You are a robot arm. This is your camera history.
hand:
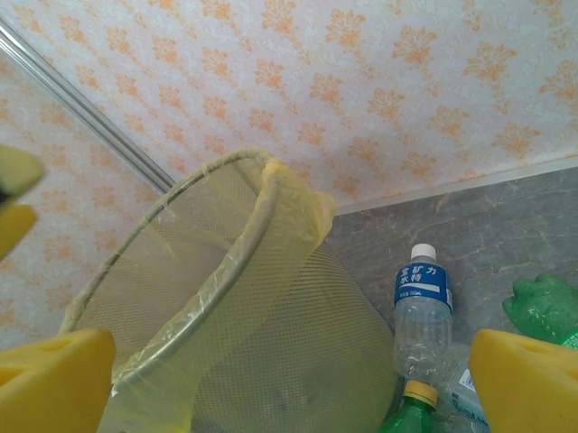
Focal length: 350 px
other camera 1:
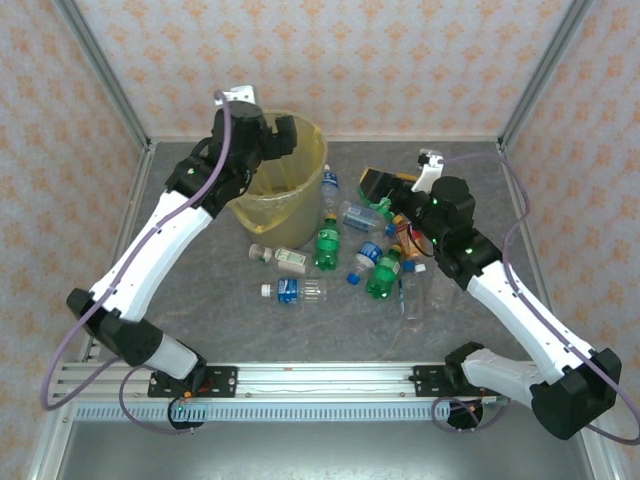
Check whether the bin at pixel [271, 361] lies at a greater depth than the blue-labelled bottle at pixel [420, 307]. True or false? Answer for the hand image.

false

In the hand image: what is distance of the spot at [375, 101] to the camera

approx. 53.3 centimeters

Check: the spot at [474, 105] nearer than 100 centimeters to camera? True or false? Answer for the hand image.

true

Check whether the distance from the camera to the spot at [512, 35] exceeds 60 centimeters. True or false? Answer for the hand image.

false

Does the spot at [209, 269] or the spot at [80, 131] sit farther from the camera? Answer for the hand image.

the spot at [80, 131]

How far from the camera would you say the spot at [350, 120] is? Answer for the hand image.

approx. 57.3 centimeters

